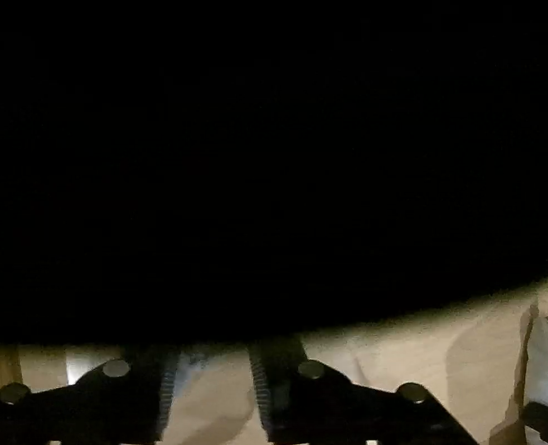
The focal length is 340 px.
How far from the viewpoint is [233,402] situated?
0.135 metres

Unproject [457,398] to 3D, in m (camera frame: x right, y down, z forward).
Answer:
(0.115, 0.104, 0.165)

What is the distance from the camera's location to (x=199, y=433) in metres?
0.130

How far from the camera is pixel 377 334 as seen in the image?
15.5 cm

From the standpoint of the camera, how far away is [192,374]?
133mm

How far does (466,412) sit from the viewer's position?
16.6 cm

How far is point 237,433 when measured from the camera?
0.134m

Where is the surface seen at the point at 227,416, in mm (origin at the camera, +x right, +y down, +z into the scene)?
(-17, 86, 134)

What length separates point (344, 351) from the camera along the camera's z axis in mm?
150

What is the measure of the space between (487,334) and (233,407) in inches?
6.04

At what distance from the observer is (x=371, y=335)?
0.505ft

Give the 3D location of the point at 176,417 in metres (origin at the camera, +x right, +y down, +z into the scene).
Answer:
(-0.039, 0.086, 0.128)

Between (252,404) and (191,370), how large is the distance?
32 mm

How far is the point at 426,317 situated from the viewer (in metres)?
0.162
